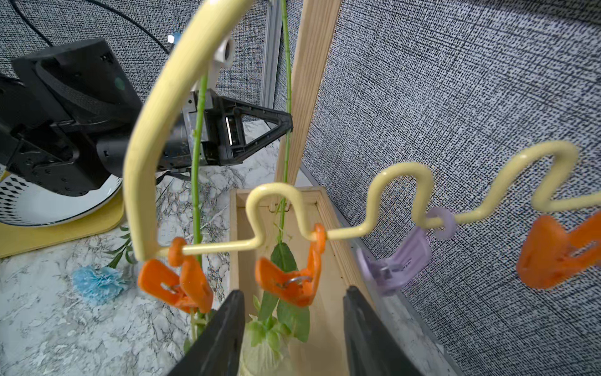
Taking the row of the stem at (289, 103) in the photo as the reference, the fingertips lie below it.
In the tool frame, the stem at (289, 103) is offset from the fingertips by 12 millimeters to the left, 43 millimeters up and 300 millimeters forward.
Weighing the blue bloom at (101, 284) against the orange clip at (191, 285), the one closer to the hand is the orange clip.
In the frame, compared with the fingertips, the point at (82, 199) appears higher.
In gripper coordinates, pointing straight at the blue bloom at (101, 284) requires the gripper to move down.
